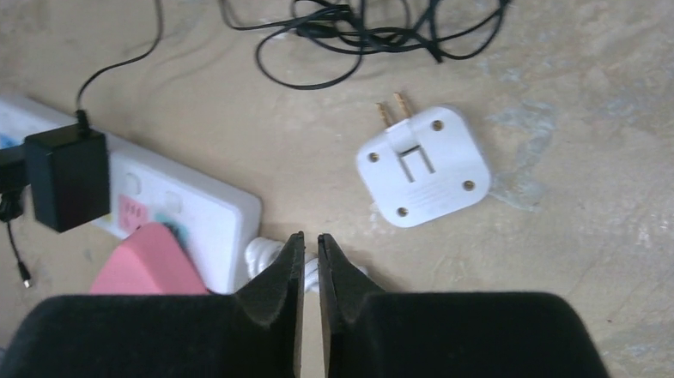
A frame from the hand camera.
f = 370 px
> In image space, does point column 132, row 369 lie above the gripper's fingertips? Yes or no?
No.
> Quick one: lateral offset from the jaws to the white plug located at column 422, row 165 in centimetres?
6.1cm to the right, roughly.
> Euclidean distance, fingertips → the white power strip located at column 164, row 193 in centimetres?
Close to 17.3cm.
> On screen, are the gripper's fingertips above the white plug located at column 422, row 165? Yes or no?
No.
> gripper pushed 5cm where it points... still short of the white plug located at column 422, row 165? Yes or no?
yes
